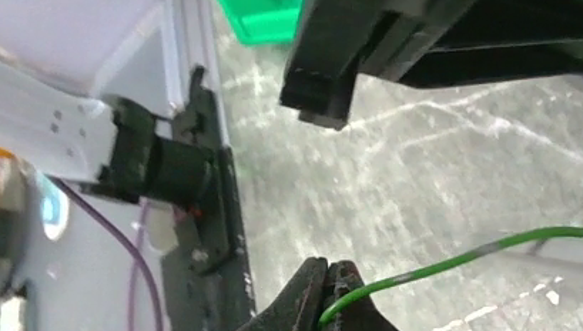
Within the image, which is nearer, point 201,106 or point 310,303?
point 310,303

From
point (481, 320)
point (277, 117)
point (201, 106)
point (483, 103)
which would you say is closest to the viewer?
point (481, 320)

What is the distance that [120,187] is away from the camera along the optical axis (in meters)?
0.551

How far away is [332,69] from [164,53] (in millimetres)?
689

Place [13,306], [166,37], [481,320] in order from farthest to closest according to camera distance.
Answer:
1. [13,306]
2. [166,37]
3. [481,320]

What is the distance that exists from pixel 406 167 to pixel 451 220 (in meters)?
0.060

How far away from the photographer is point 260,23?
1.879 feet

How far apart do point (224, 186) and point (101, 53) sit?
0.386m

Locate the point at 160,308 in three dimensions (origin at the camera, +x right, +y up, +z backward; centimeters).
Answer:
(-13.4, -14.8, -64.7)

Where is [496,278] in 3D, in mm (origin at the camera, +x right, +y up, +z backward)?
(131, -72, -381)

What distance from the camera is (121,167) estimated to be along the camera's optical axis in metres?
0.541

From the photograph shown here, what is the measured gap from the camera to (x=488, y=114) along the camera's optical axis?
1.372 feet

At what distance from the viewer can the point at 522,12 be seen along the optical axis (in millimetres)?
132

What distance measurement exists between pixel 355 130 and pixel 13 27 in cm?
53.3

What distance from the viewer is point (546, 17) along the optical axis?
13.3 centimetres

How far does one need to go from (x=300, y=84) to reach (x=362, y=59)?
17 millimetres

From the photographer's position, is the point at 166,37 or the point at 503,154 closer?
the point at 503,154

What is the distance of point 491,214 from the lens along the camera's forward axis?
15.57 inches

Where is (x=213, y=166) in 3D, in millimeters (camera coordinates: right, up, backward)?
(-75, -1, -622)

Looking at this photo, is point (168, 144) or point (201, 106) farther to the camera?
point (201, 106)

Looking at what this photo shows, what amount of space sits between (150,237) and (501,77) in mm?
584

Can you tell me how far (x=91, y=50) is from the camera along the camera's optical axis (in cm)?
88.7

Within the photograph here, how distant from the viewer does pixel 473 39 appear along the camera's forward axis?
0.430ft
